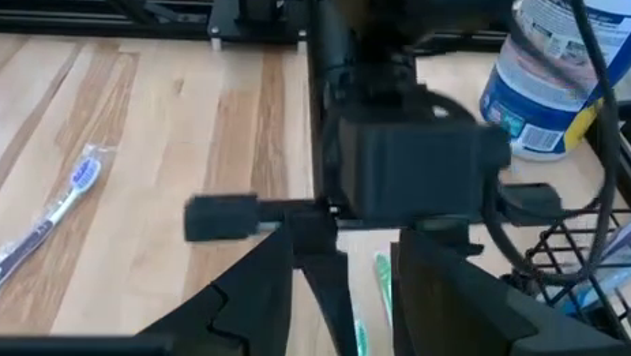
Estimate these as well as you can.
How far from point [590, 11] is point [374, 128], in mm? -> Around 288 mm, point to point.
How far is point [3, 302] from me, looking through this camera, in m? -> Depth: 0.317 m.
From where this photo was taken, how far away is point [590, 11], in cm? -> 33.9 cm, roughly.
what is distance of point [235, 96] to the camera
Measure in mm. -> Somewhere near 489 mm.
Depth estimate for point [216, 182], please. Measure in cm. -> I'd estimate 40.8 cm.
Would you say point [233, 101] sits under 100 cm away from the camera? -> yes
